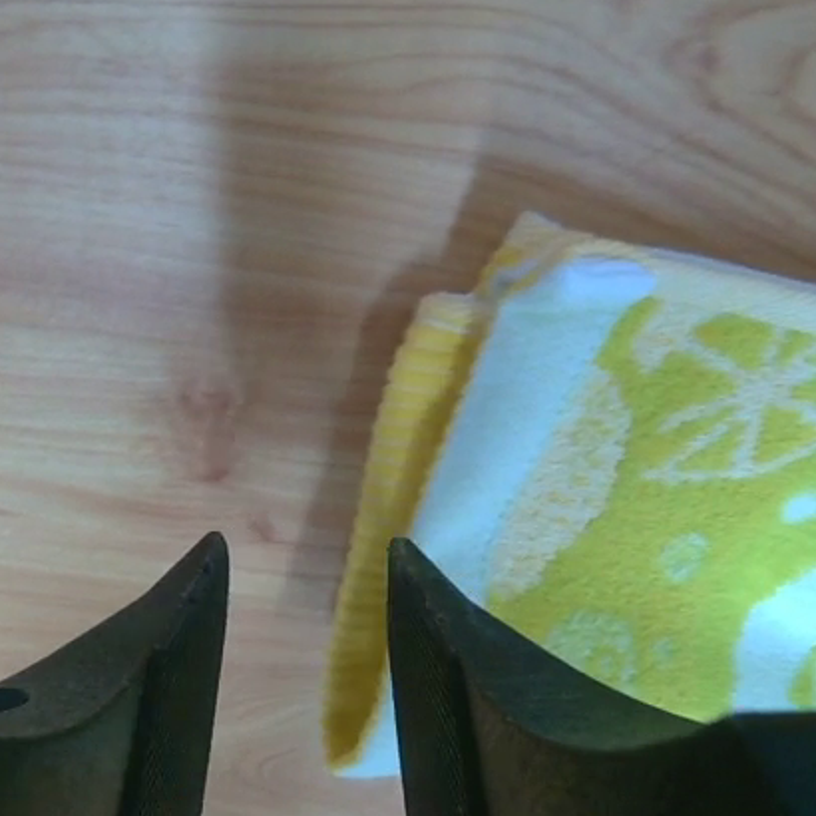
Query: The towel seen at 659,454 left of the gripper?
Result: No
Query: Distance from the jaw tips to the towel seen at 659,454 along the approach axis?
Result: 0.8in
